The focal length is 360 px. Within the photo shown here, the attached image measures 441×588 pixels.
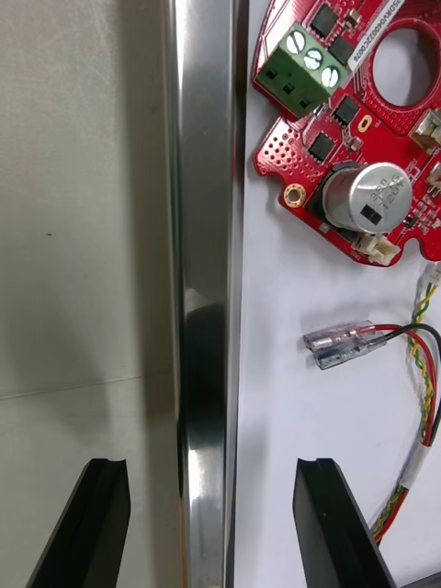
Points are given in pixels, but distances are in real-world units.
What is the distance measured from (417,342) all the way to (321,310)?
4.6 cm

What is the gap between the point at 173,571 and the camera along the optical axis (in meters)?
0.146

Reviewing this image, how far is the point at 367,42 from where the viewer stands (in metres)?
0.087

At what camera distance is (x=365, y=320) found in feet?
0.421

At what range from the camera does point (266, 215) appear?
105mm

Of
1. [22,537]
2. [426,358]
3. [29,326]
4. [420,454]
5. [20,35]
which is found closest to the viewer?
[20,35]

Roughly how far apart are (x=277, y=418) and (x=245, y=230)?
7.2 cm

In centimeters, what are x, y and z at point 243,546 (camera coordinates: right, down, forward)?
(1.3, 10.8, 15.3)

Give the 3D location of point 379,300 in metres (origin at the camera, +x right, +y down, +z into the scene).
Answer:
(0.059, 0.003, 0.127)

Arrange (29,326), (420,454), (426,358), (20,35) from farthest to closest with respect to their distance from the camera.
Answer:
1. (420,454)
2. (426,358)
3. (29,326)
4. (20,35)

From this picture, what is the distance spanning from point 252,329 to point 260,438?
4.6 cm

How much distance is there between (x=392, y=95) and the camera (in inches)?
4.02

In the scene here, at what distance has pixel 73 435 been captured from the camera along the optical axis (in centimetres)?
11.0

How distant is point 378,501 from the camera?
171 millimetres

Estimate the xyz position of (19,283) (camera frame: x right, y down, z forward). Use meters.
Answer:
(-0.048, -0.003, 0.090)

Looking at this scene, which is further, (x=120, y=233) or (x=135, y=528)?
(x=135, y=528)

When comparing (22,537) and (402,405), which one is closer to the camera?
(22,537)

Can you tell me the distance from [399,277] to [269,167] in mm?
65

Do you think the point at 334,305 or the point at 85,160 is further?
the point at 334,305

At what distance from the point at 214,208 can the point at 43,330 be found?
59mm

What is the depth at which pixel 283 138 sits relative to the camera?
0.309 feet

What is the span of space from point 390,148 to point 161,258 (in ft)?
0.234

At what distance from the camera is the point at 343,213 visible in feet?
0.304
